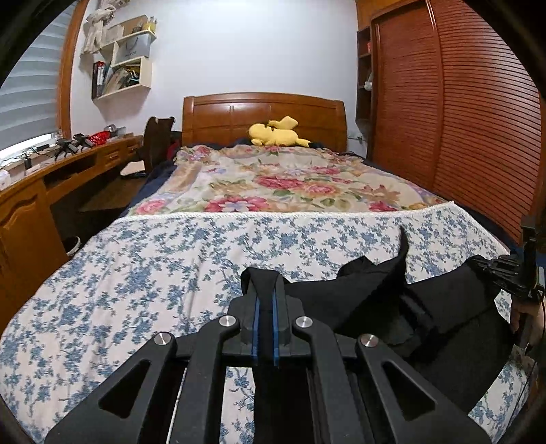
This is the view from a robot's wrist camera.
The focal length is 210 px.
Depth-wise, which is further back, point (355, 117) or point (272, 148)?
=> That's point (355, 117).
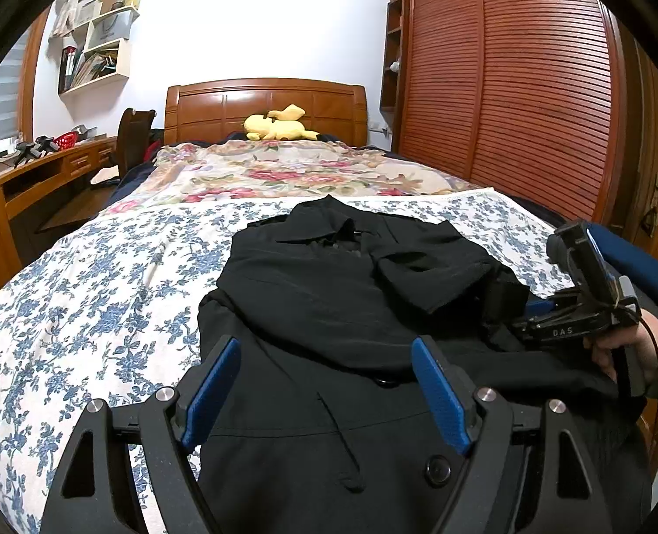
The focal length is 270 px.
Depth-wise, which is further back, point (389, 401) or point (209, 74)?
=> That's point (209, 74).
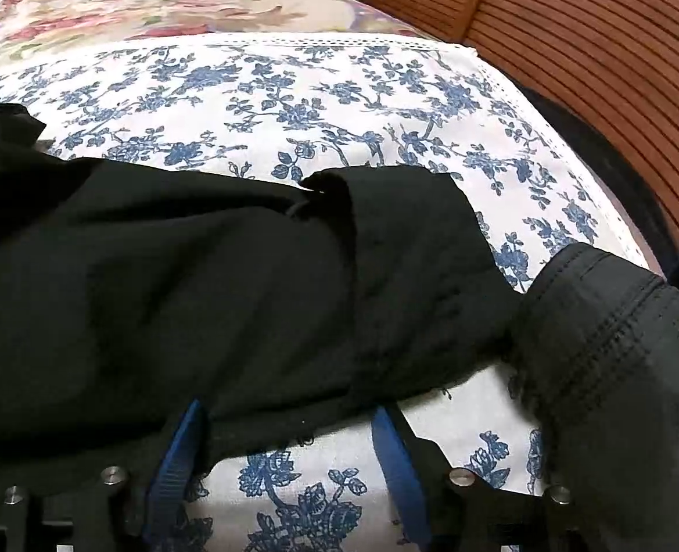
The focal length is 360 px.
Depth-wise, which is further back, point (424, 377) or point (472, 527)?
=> That's point (424, 377).
